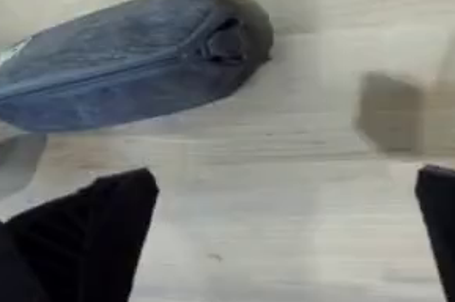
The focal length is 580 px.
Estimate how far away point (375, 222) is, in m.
0.406
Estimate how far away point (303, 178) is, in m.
0.420
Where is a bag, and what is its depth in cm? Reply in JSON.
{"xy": [161, 52], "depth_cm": 35.7}
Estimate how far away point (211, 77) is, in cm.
38.7
